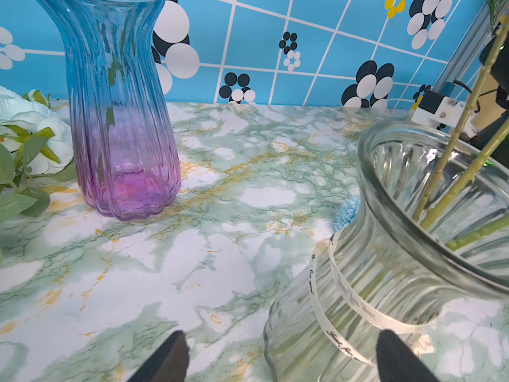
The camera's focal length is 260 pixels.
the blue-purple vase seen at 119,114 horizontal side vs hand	left
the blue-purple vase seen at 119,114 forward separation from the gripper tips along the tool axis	18.4 cm
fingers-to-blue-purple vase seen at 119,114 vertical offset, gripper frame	up: 4.0 cm
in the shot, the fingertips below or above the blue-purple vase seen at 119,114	below
